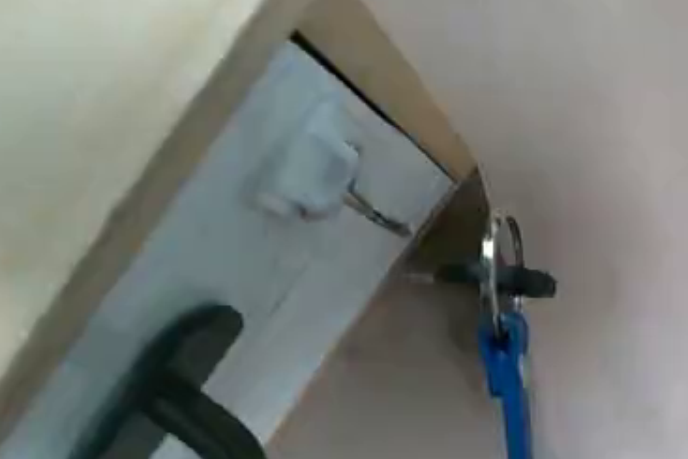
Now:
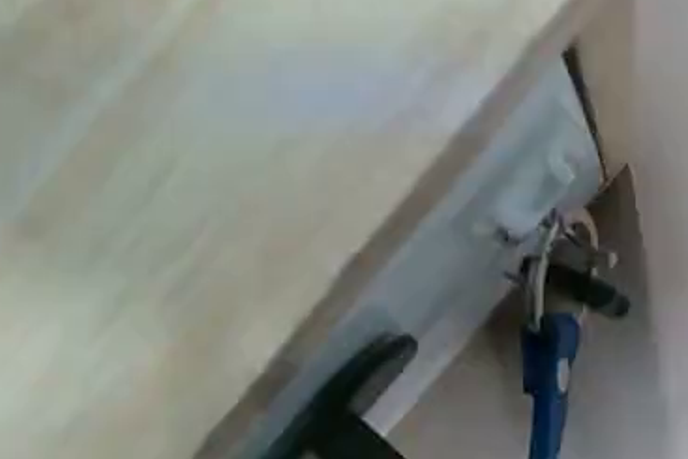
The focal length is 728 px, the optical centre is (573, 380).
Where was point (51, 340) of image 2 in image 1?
out of view
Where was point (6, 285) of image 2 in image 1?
out of view
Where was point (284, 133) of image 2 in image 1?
[43, 112]
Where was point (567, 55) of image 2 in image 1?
[305, 46]
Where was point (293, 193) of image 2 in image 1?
[56, 161]
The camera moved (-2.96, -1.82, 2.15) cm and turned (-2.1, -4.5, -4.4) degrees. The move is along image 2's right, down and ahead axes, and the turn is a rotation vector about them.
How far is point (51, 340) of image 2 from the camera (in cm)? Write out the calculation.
In image 1: out of view, so can't triangulate
Estimated depth ≈ 8.9 cm
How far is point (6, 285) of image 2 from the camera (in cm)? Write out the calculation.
In image 1: out of view, so can't triangulate
Estimated depth ≈ 8.9 cm
